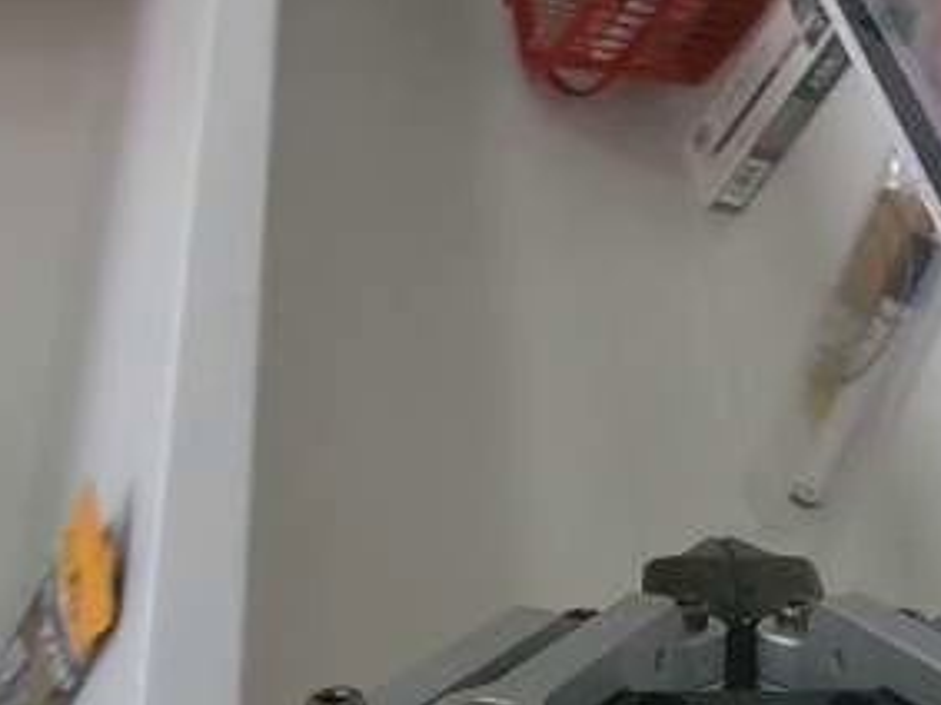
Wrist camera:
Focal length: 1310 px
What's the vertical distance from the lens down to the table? Roughly 39.0 cm.
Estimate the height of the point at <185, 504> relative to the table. Roughly 34.0 cm.
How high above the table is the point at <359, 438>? Roughly 21.5 cm.
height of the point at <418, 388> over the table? Roughly 18.6 cm.
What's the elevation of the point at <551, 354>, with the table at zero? Roughly 11.1 cm.
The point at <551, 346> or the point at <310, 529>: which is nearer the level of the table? The point at <551, 346>.
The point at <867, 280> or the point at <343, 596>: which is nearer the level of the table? The point at <867, 280>.
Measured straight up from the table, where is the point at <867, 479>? Roughly 0.0 cm.
